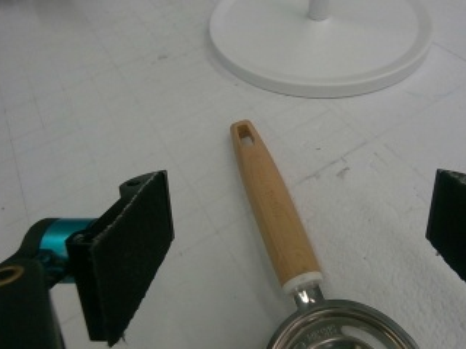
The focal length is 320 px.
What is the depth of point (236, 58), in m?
0.26
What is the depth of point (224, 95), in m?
0.25
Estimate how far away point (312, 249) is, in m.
0.16
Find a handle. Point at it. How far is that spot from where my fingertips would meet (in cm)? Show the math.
Where the fingertips would meet: at (291, 192), depth ≈ 11.2 cm
Handle: at (283, 231), depth ≈ 16.1 cm
Forward = object depth − fingertip depth = 16.1 − 11.2 = 4.9 cm
Right of the fingertips ≈ 0.0 cm
Down from the fingertips ≈ 2.3 cm
Distance = √(forward² + right² + down²) = √(4.9² + 0.0² + 2.3²) = 5.4 cm
